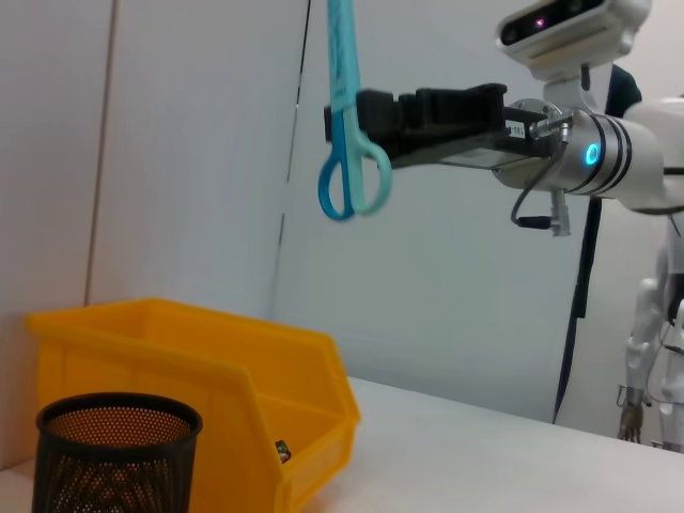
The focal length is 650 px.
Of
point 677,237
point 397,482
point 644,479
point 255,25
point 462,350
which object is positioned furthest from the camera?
point 677,237

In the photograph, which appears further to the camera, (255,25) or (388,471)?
(255,25)

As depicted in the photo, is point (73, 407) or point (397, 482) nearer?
point (73, 407)

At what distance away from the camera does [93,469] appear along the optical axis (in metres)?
0.307

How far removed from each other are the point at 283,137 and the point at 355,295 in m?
0.240

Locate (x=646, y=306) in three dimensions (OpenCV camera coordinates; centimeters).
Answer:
(104.6, 15.6, 220.9)

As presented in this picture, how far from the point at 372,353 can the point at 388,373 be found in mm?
35

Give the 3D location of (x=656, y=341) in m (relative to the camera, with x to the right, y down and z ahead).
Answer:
(1.072, 0.272, 2.189)

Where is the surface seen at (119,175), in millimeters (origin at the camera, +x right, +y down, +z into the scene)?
(-185, -72, 563)

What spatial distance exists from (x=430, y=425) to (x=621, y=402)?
6.274 feet

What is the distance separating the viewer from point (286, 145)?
0.906 meters

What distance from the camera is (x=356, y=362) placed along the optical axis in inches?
35.88

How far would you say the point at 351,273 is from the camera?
90.9 cm

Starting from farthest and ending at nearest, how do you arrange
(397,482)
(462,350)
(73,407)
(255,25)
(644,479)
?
(462,350)
(255,25)
(644,479)
(397,482)
(73,407)

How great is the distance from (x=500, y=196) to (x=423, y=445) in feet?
1.160

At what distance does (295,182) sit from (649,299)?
5.610 feet

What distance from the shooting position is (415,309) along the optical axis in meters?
0.886

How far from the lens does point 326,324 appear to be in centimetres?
92.2

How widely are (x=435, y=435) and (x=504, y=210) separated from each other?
318 millimetres

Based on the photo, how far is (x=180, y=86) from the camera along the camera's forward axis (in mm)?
629

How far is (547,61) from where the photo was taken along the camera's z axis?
0.416m

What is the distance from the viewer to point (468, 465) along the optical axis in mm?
618

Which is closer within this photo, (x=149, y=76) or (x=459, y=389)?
(x=149, y=76)
